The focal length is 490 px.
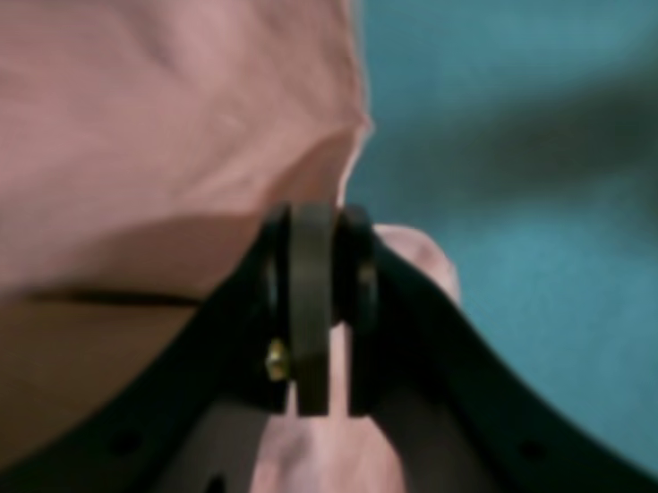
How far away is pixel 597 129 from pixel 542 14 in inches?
1.70

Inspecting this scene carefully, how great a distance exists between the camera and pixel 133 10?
0.518ft

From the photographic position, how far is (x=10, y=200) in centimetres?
15.9

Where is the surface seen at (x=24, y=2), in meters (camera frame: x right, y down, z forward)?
(-0.095, -0.076, 0.155)

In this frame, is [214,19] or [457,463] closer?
[457,463]

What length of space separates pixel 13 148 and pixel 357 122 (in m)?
0.11

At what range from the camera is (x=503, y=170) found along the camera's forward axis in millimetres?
171

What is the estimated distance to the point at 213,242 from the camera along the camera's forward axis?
0.16 metres

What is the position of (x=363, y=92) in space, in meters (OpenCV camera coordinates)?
(0.012, -0.051, 0.164)

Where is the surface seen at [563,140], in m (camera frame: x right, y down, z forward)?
(0.082, -0.037, 0.172)

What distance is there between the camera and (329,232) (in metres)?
0.10

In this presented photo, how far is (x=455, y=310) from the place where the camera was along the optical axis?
0.08 metres

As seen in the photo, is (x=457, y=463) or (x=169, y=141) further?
(x=169, y=141)

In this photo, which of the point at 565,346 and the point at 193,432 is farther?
the point at 565,346

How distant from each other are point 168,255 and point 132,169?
3.1 centimetres

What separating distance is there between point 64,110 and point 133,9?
39 mm

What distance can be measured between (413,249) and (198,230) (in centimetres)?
7.3

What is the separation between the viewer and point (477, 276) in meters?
0.17

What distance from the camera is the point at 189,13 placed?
0.16m

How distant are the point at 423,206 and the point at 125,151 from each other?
0.330 feet

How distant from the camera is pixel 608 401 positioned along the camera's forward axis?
0.603 ft
